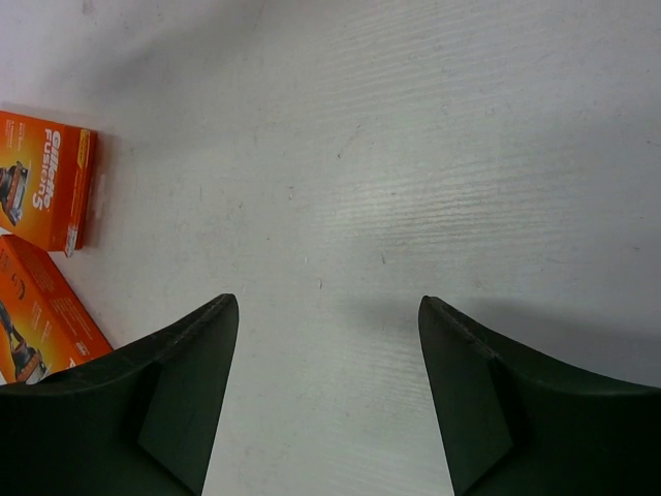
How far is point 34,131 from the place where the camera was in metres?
0.320

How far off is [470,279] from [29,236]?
13.36 inches

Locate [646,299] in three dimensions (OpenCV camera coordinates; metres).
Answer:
(0.117, 0.019, 0.148)

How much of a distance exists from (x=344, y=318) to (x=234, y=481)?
134 mm

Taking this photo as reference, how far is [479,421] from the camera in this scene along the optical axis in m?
0.087

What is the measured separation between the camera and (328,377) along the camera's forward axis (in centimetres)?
21.6

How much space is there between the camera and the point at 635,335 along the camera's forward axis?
14.9 cm

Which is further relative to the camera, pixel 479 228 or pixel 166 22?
pixel 166 22

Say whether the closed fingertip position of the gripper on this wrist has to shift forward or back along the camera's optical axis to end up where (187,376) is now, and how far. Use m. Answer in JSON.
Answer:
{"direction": "back", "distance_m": 0.049}

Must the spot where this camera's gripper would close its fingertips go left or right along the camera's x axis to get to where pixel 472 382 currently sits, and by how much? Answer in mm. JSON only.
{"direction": "right", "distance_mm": 36}

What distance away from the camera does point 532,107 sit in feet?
0.544

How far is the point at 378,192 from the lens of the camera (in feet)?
0.658

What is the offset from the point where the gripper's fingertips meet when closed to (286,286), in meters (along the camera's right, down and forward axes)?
(-0.021, 0.004, 0.080)

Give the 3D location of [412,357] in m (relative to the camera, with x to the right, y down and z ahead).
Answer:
(0.040, 0.052, 0.193)

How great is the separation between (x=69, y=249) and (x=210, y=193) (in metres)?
0.135

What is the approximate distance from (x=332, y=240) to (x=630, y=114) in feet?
0.446

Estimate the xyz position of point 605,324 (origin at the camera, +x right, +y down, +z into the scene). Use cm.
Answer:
(10.6, 3.0, 15.4)

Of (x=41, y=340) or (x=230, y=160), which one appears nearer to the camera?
(x=230, y=160)

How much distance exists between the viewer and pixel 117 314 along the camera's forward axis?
0.310 meters

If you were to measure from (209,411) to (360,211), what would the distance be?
0.121 metres

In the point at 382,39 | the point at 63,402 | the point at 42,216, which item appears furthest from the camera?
the point at 42,216

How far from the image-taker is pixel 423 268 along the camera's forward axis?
19.0 cm

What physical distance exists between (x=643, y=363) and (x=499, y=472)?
110 millimetres

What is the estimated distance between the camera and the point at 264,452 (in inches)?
9.42

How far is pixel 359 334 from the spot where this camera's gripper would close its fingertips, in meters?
0.066

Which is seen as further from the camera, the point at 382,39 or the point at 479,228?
the point at 382,39

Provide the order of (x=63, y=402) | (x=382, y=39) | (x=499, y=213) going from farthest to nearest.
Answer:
(x=382, y=39), (x=499, y=213), (x=63, y=402)
